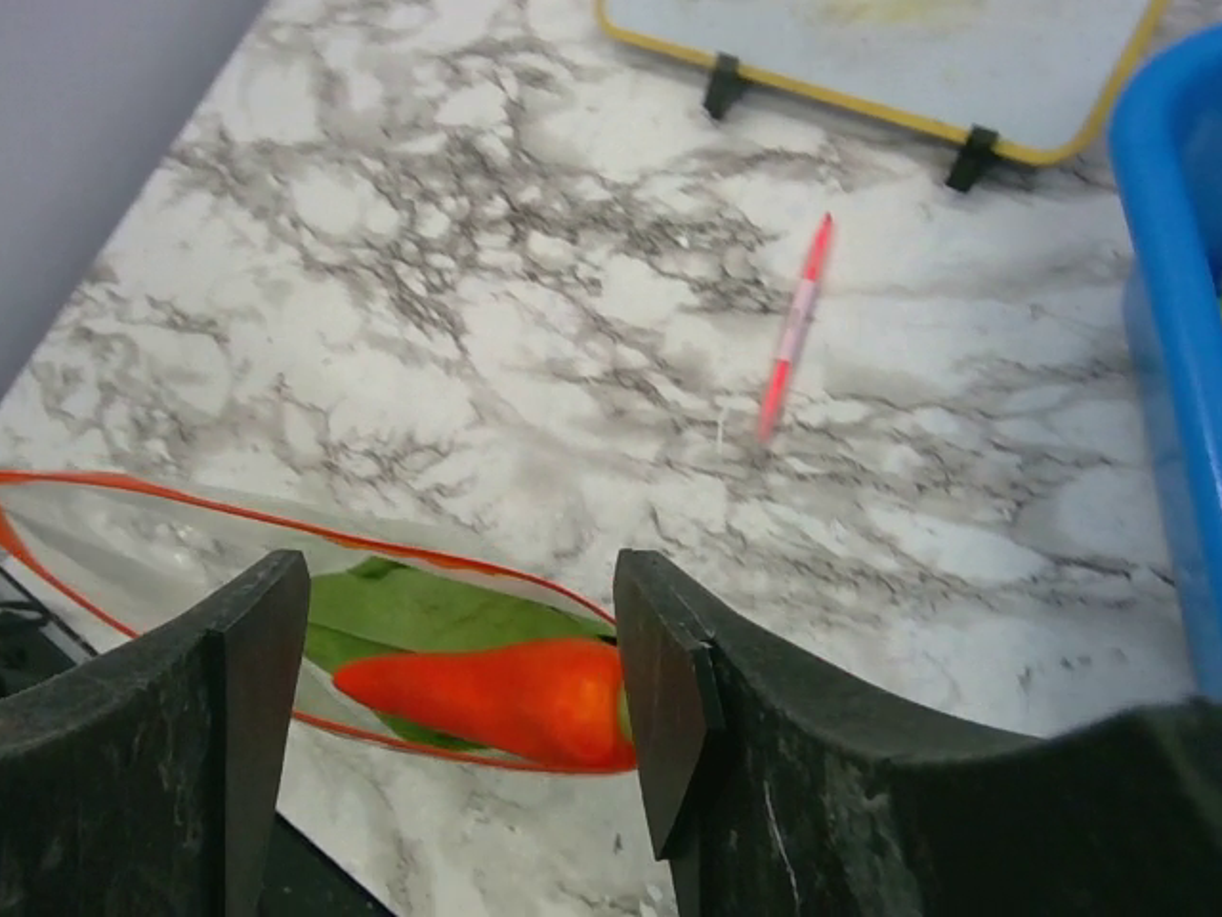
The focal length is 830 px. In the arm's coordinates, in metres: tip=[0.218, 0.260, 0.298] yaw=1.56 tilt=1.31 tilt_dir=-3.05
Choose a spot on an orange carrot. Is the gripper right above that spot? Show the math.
Orange carrot: at (526, 698)
Spot straight below the gripper: (700, 722)
Offset right in the picture ≈ -0.028 m
Offset up in the picture ≈ -0.007 m (measured parallel to the ground, though from here the point appears above the landing spot)
Picture right, in the arm's axes = (cos(yaw), sin(yaw)) = (cos(1.56), sin(1.56)) = (0.011, 1.000)
Picture up, in the arm's axes = (-sin(yaw), cos(yaw)) = (-1.000, 0.011)
Move = offset right × picture right + offset up × picture up = -0.028 × (0.011, 1.000) + (-0.007) × (-1.000, 0.011) = (0.007, -0.028) m
Goal = tip + move = (0.218, 0.260) + (0.007, -0.028) = (0.225, 0.232) m
Length of the move = √(0.007² + (-0.028)²) = 0.029 m
Lined up (within 0.02 m)? 0.029 ≥ 0.02, so no
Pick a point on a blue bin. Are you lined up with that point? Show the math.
Blue bin: at (1211, 106)
Spot straight below the gripper: (700, 722)
Offset right in the picture ≈ 0.223 m
Offset up in the picture ≈ 0.194 m
Picture right, in the arm's axes = (cos(yaw), sin(yaw)) = (cos(1.56), sin(1.56)) = (0.011, 1.000)
Picture up, in the arm's axes = (-sin(yaw), cos(yaw)) = (-1.000, 0.011)
Move = offset right × picture right + offset up × picture up = 0.223 × (0.011, 1.000) + 0.194 × (-1.000, 0.011) = (-0.192, 0.225) m
Goal = tip + move = (0.218, 0.260) + (-0.192, 0.225) = (0.026, 0.485) m
Length of the move = √((-0.192)² + 0.225²) = 0.296 m
Lined up (within 0.02 m)? 0.296 ≥ 0.02, so no
